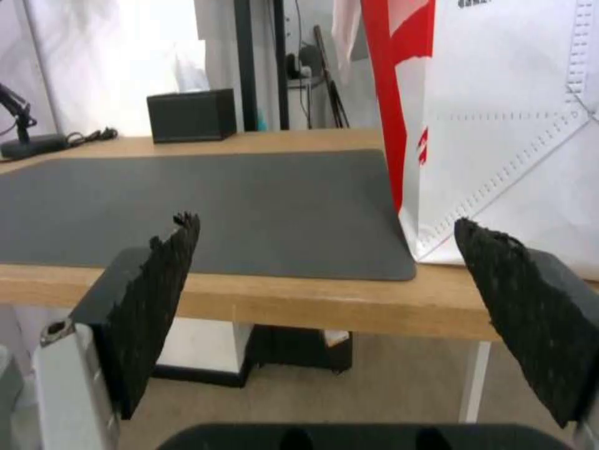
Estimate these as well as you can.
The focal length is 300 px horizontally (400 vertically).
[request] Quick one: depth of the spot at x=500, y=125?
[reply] 219 mm
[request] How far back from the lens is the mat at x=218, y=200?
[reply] 448 mm
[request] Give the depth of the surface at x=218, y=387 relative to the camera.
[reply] 1241 mm
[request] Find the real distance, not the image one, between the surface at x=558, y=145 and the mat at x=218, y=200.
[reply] 383 mm
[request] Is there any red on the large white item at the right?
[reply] Yes, there is.
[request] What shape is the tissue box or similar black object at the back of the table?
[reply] It is a rectangular box shape.
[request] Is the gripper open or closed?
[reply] The gripper is open.
